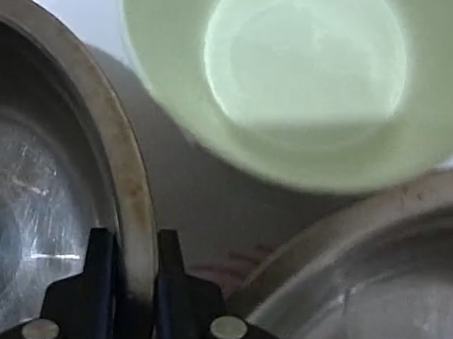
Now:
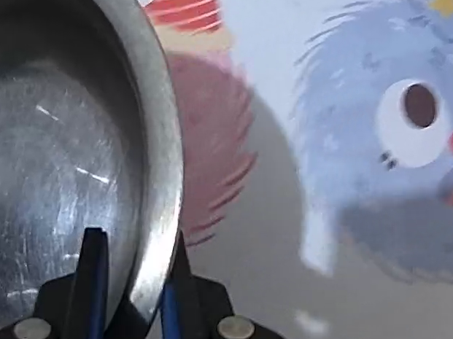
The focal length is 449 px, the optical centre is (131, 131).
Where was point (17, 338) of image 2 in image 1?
on the gripper
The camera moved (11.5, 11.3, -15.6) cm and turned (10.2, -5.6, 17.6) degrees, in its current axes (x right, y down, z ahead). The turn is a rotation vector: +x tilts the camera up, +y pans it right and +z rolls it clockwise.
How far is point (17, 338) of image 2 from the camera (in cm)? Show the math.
Match in image 1: it moves with the camera, so can't triangulate
Depth ≈ 7.5 cm
